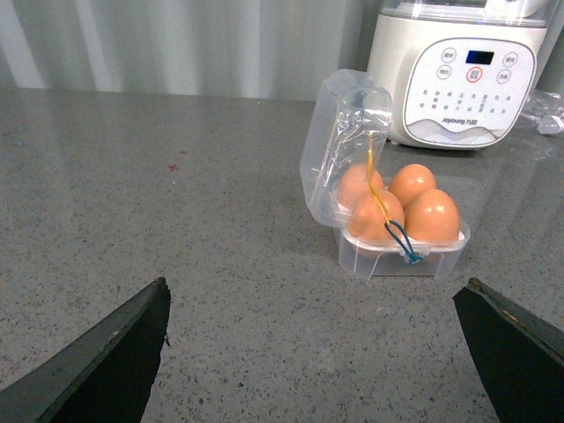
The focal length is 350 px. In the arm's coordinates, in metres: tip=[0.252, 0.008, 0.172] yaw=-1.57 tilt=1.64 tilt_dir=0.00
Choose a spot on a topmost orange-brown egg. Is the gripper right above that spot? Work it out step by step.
Topmost orange-brown egg: pixel (414, 180)
Spot straight below the gripper: below the picture
Gap right in the picture ≈ 0.104 m
Gap up in the picture ≈ 0.192 m
Picture right, in the arm's axes = (cos(yaw), sin(yaw)) = (cos(-1.57), sin(-1.57)) = (0.001, -1.000)
Picture up, in the arm's axes = (-sin(yaw), cos(yaw)) = (1.000, 0.001)
Move = gap right * picture right + gap up * picture up = 0.104 * (0.001, -1.000) + 0.192 * (1.000, 0.001) = (0.192, -0.104) m
New position = tip + move = (0.252, 0.008) + (0.192, -0.104) = (0.444, -0.096) m
Distance to move = sqrt(0.192^2 + (-0.104)^2) = 0.218 m
Lined up (within 0.02 m)? 0.218 >= 0.02, so no
